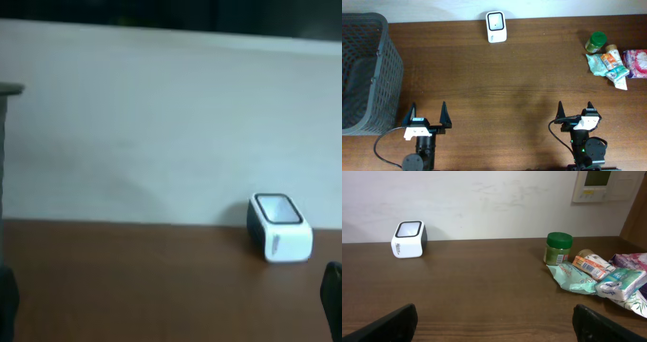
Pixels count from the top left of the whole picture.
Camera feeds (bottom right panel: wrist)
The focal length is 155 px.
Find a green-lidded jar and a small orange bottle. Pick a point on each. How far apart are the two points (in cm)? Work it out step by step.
Green-lidded jar: pixel (558, 248), depth ≈ 40.7 cm
Small orange bottle: pixel (592, 264), depth ≈ 35.7 cm
Gap across the image ≈ 7.0 cm
Depth gap = 40.7 - 35.7 = 5.0 cm
Distance = √(gap across the image² + depth gap²) = √(7.0² + 5.0²) = 8.6 cm
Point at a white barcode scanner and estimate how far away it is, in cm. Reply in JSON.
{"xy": [408, 239], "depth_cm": 48.2}
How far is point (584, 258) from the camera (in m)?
0.38
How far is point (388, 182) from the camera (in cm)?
52.1
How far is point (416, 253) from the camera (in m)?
0.50
